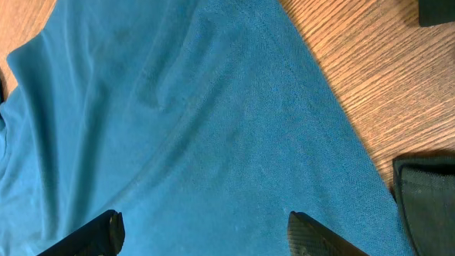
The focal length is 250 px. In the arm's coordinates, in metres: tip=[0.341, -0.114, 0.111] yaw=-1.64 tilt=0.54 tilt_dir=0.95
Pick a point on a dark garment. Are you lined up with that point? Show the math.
Dark garment: pixel (425, 174)
Spot straight below the gripper: (275, 153)
Error right in the picture ≈ 0.093 m
Error up in the picture ≈ -0.001 m
Picture right, in the arm's axes = (cos(yaw), sin(yaw)) = (cos(-1.64), sin(-1.64)) = (-0.069, -0.998)
Picture up, in the arm's axes = (-sin(yaw), cos(yaw)) = (0.998, -0.069)
Move = error right * picture right + error up * picture up = 0.093 * (-0.069, -0.998) + (-0.001) * (0.998, -0.069) = (-0.007, -0.093) m
New position = tip + move = (0.341, -0.114) + (-0.007, -0.093) = (0.334, -0.207) m
Distance to move = sqrt((-0.007)^2 + (-0.093)^2) = 0.093 m
Lined up (within 0.02 m)? 0.093 >= 0.02, so no
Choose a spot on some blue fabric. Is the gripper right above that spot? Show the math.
Blue fabric: pixel (169, 122)
Spot straight below the gripper: (275, 153)
Error right in the picture ≈ -0.105 m
Error up in the picture ≈ 0.019 m
Picture right, in the arm's axes = (cos(yaw), sin(yaw)) = (cos(-1.64), sin(-1.64)) = (-0.069, -0.998)
Picture up, in the arm's axes = (-sin(yaw), cos(yaw)) = (0.998, -0.069)
Move = error right * picture right + error up * picture up = -0.105 * (-0.069, -0.998) + 0.019 * (0.998, -0.069) = (0.026, 0.103) m
New position = tip + move = (0.341, -0.114) + (0.026, 0.103) = (0.367, -0.011) m
Distance to move = sqrt(0.026^2 + 0.103^2) = 0.106 m
Lined up (within 0.02 m)? 0.106 >= 0.02, so no
